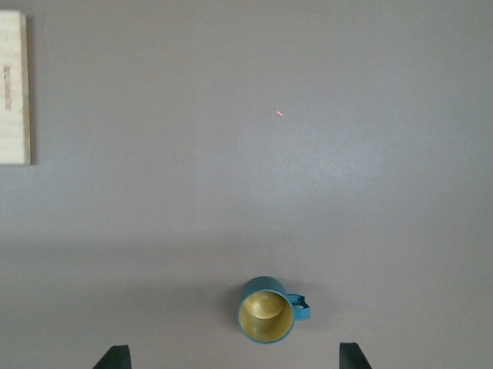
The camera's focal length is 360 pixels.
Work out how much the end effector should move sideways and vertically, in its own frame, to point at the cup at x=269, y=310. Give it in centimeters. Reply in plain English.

It's 3.3 centimetres right and 14.1 centimetres down in the gripper's frame.

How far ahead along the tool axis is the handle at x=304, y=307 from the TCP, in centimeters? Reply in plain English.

Roughly 38.0 centimetres ahead of the tips.

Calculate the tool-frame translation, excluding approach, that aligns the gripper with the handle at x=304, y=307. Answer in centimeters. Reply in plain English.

Move 8.6 centimetres right and 12.0 centimetres down.

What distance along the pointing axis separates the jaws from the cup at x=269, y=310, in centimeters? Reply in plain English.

42.0 centimetres ahead.

